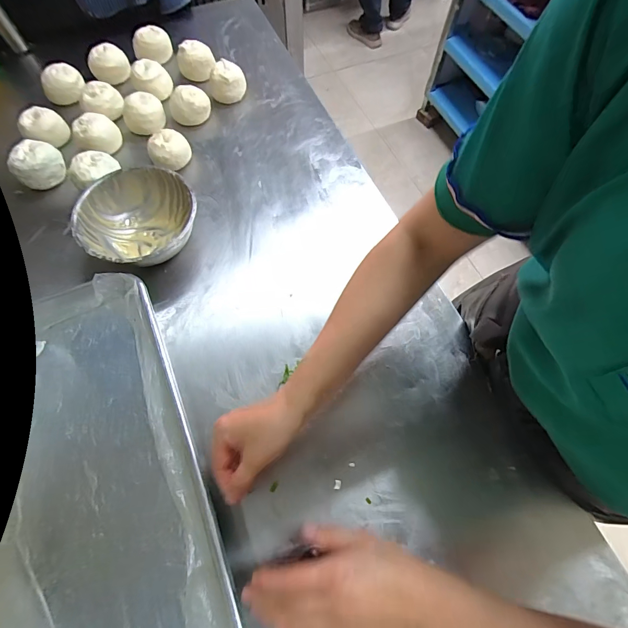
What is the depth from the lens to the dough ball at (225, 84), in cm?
67.0
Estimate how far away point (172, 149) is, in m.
0.581
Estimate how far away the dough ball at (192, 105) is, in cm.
64.8
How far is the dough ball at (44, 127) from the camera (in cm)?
62.5
